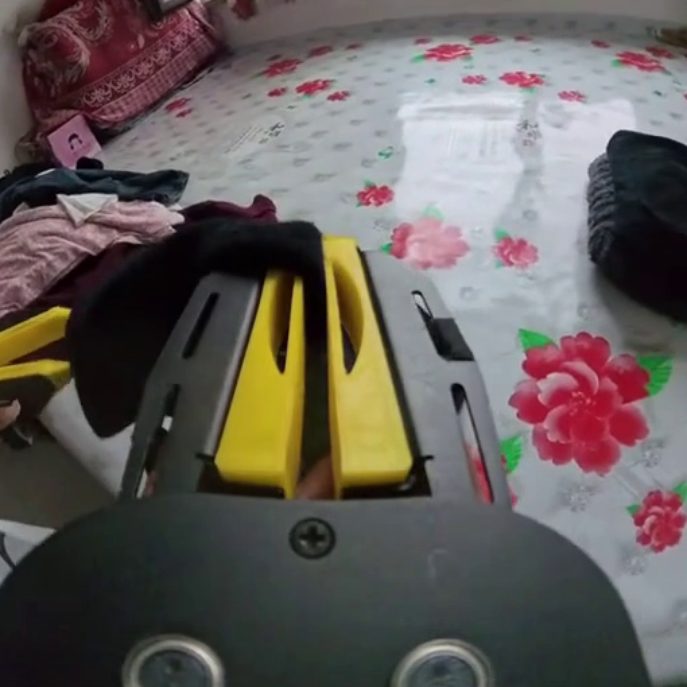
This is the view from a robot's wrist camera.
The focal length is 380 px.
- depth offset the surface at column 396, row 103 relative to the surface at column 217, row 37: -2 ft
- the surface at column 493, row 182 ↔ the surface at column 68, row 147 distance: 6 ft
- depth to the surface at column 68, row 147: 4 ft
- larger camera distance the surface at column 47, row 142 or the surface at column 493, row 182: the surface at column 47, row 142
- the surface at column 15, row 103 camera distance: 4 ft
